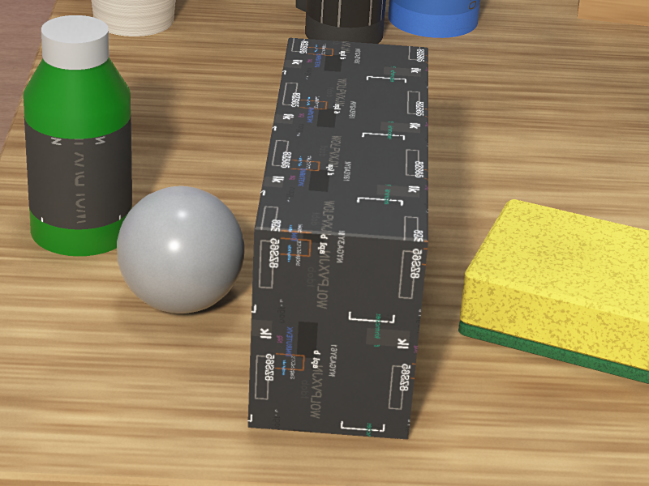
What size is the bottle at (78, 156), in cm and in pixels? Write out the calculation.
Real span: about 11.3 cm
Edges: (74, 15), (82, 255)
Apparent span = sqrt((82 - 74)^2 + (255 - 15)^2) = 240 px
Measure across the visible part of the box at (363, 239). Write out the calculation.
Real span: about 6.6 cm
Edges: (254, 231), (428, 244)
Apparent span = sqrt((428 - 254)^2 + (244 - 231)^2) = 174 px
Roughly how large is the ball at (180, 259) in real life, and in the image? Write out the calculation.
Real span: about 5.5 cm
Edges: (180, 186), (180, 313)
Apparent span = 313 - 186 = 127 px
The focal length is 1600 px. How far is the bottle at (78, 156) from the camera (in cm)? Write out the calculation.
Depth = focal length * real span / apparent span = 1600 * 11.3 / 240 = 75.3 cm
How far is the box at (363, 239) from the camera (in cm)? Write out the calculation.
Depth = focal length * real span / apparent span = 1600 * 6.6 / 174 = 60.7 cm
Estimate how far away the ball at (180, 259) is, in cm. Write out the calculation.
Depth = focal length * real span / apparent span = 1600 * 5.5 / 127 = 69.3 cm
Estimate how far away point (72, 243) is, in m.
0.754
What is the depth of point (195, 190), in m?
0.705
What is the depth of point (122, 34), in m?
0.966
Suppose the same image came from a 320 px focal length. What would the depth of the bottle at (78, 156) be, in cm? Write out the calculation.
Depth = focal length * real span / apparent span = 320 * 11.3 / 240 = 15.1 cm
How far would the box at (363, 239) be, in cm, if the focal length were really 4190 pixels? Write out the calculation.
Depth = focal length * real span / apparent span = 4190 * 6.6 / 174 = 158.9 cm
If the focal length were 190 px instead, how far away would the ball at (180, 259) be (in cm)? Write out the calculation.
Depth = focal length * real span / apparent span = 190 * 5.5 / 127 = 8.2 cm
